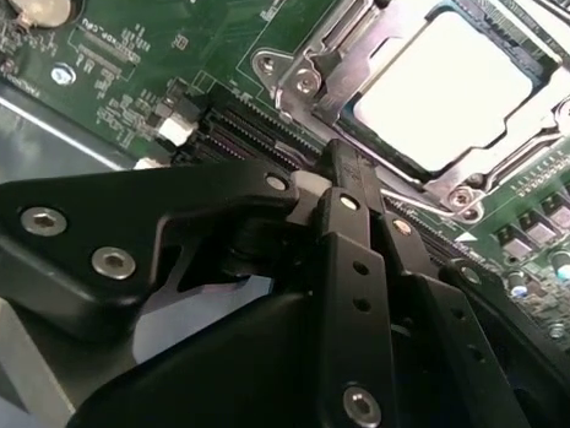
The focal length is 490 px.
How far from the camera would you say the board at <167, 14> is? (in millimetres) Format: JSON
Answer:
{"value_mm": 149}
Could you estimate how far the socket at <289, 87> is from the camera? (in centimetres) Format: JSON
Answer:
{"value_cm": 15.5}
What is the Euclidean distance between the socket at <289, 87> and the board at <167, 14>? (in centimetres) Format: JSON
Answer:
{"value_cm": 4.4}
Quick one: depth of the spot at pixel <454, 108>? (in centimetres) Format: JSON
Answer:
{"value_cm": 14.8}
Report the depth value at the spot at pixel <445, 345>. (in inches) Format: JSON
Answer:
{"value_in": 3.2}
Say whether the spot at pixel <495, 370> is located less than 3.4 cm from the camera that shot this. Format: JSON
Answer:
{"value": false}
